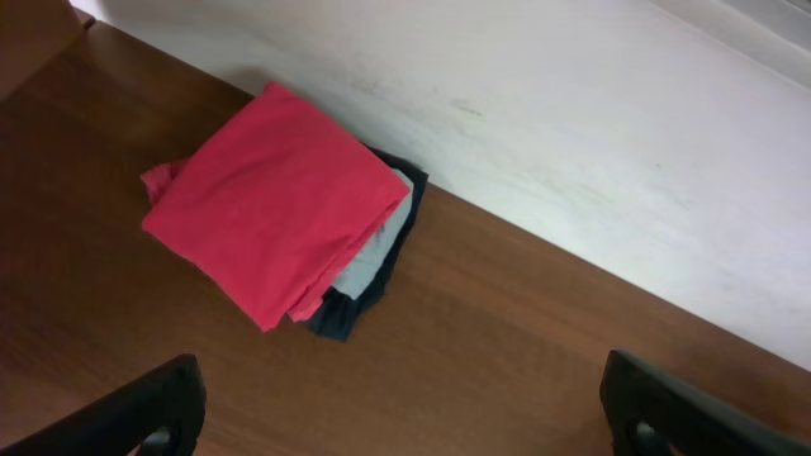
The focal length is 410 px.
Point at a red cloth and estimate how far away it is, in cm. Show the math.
Location: (271, 208)
Edges: (203, 271), (331, 120)
Span in pixels = √((331 − 203)² + (271 − 120)²) = 198 px
Real span ≈ 21.7 cm
Distance from the camera = focal length × real span ÷ span in pixels = 410 × 21.7 ÷ 198 = 44.9 cm
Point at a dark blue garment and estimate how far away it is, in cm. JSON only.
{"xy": [331, 323], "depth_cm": 48.8}
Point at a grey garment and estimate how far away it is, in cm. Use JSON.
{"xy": [356, 276], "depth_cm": 47.1}
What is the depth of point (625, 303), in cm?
64.4
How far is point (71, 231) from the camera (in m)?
0.478
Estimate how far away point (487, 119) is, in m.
0.483
